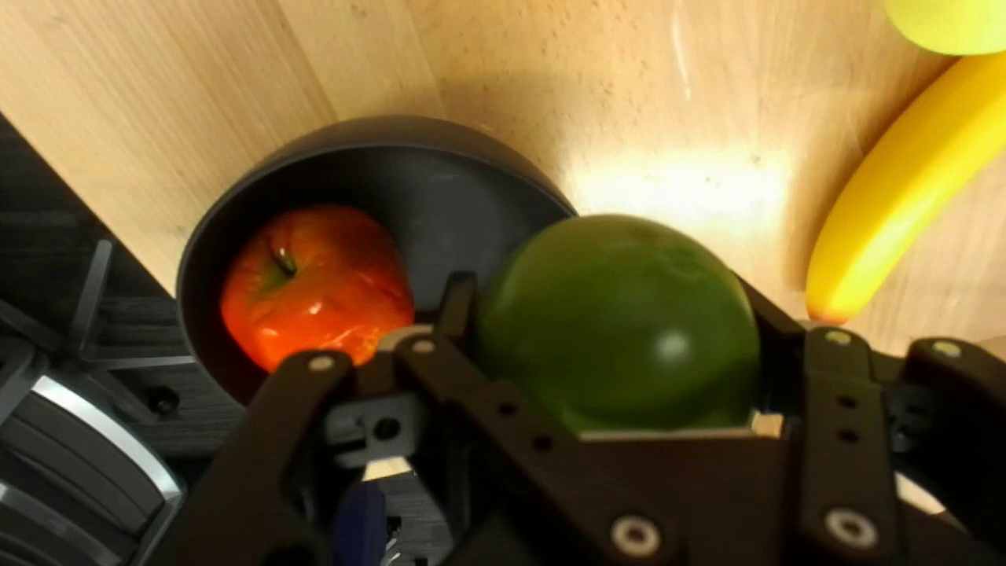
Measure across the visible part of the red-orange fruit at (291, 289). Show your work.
Actual size ~ 7.3 cm
Endpoints: (219, 297), (406, 277)
Size in the image = sqrt((406 - 219)**2 + (297 - 277)**2) = 188 px
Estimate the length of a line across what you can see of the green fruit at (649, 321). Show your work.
Actual size ~ 6.3 cm
Endpoints: (476, 328), (753, 317)
Size in the image = sqrt((753 - 476)**2 + (328 - 317)**2) = 277 px
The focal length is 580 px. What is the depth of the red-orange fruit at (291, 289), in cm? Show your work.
Distance = focal length * actual size / size in the image = 580 * 7.3 / 188 = 22.5 cm
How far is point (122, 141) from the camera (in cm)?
24.0
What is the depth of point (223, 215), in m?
0.202
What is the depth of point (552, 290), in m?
0.126
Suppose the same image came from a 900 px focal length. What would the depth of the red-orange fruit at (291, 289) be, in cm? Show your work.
Distance = focal length * actual size / size in the image = 900 * 7.3 / 188 = 34.9 cm
